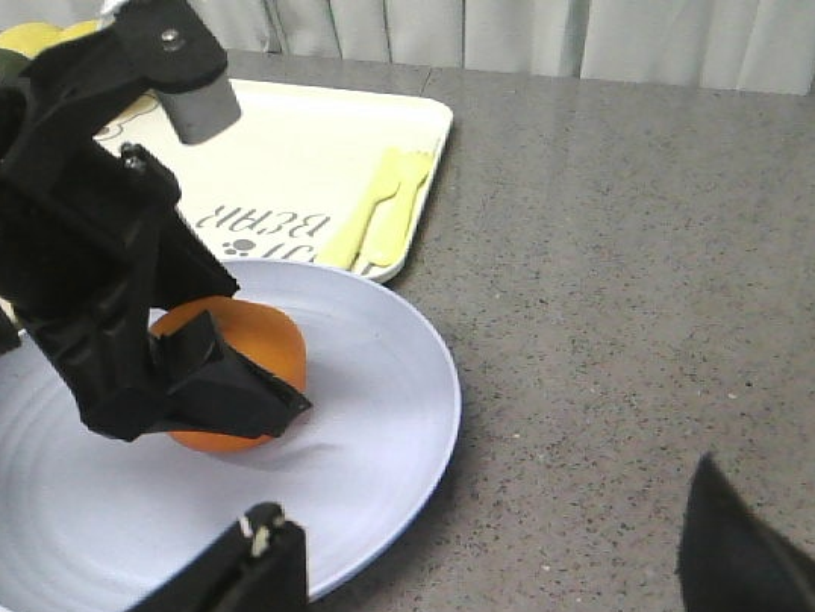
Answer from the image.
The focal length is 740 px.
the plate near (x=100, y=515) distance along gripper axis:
0.18 meters
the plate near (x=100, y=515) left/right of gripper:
left
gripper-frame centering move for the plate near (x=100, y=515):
left by 0.17 meters and down by 0.11 meters
